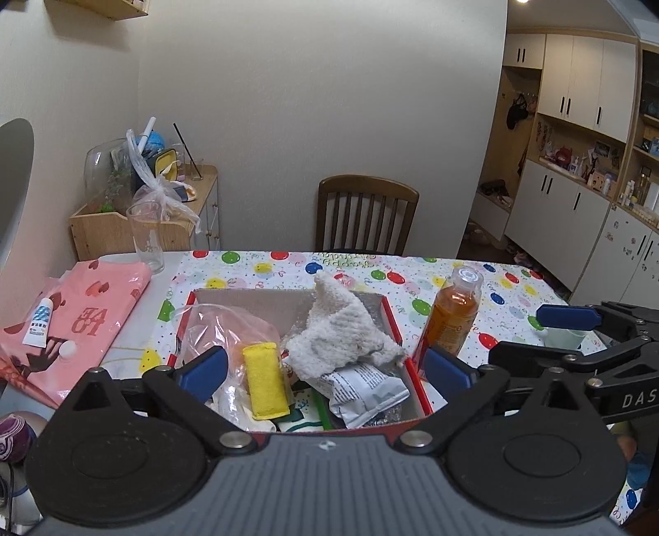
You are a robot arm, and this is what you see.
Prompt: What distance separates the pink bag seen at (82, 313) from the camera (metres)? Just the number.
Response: 0.444

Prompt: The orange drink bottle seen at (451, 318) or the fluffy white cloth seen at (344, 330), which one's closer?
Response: fluffy white cloth

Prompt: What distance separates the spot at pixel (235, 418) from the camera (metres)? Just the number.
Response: 0.319

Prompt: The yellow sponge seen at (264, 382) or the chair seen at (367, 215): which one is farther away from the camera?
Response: chair

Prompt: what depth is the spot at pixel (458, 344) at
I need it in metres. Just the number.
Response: 0.404

